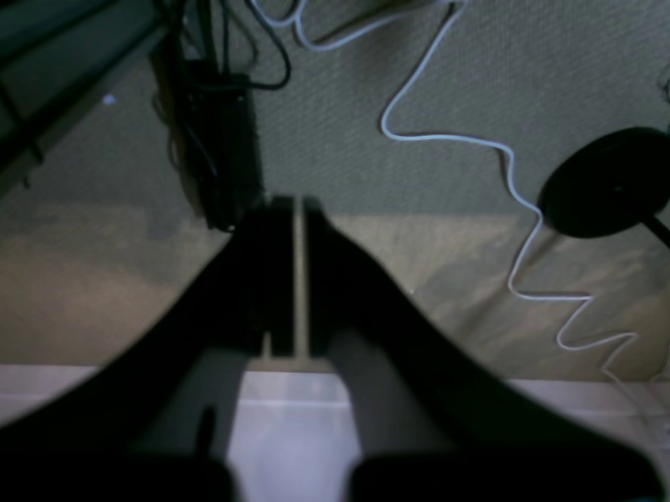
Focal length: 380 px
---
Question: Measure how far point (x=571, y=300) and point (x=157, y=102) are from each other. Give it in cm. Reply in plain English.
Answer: ~92.1 cm

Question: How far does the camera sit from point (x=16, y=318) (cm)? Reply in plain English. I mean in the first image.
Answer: I'd estimate 81.2 cm.

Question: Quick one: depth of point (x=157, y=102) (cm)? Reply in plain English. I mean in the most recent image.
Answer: It's roughly 53.6 cm from the lens.

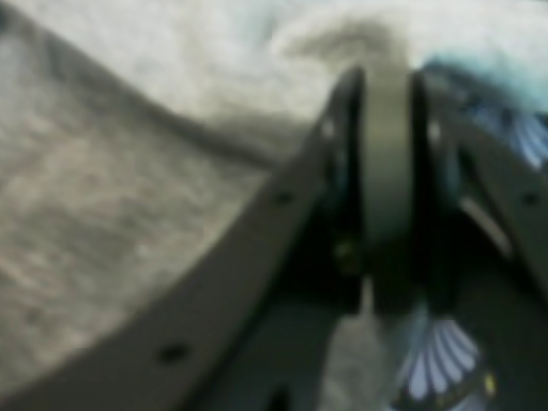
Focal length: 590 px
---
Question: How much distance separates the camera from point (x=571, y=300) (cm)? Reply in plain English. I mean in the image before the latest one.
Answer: Approximately 90.2 cm.

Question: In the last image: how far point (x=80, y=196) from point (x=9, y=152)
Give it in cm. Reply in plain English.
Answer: Close to 2.7 cm.

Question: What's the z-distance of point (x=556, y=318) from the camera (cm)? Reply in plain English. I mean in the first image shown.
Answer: Around 94.0 cm.

